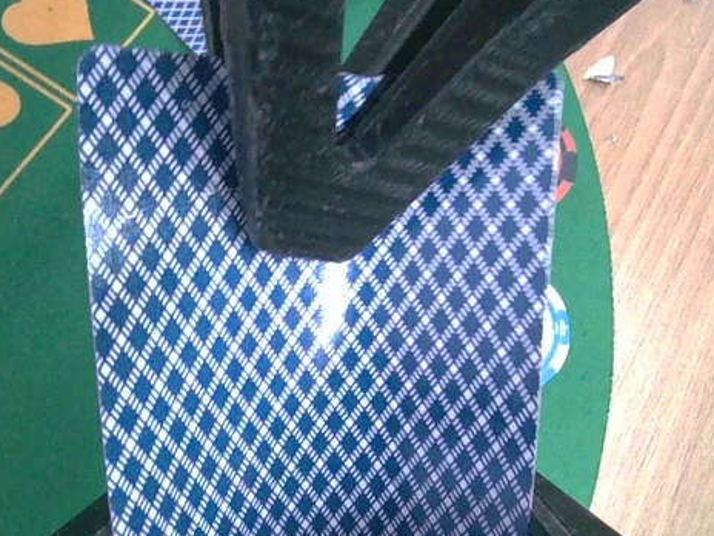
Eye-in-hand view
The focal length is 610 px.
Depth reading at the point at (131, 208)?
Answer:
2.7 inches
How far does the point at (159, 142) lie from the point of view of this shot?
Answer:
2.7 inches
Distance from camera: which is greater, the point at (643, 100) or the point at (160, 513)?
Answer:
the point at (643, 100)
